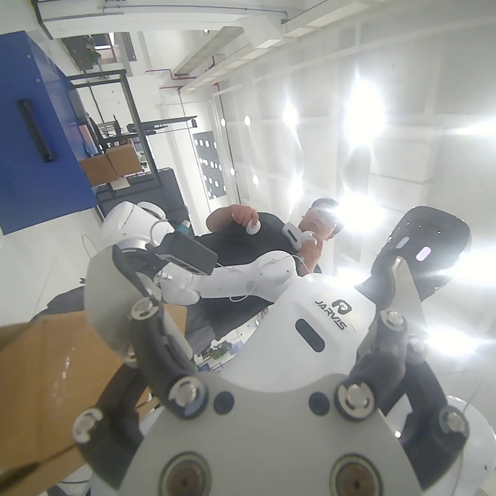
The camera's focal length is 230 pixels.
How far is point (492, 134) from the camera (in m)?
3.13
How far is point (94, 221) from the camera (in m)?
3.77
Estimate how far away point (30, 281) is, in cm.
149.5
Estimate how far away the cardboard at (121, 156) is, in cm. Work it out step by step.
True size ≈ 8.7 cm
Endpoints: (118, 146), (128, 173)
Size in pixels = √((128 - 118)² + (173 - 146)²) = 29 px
Distance from the camera = focal length · true size / size in pixels = 230 · 8.7 / 29 = 69.0 cm
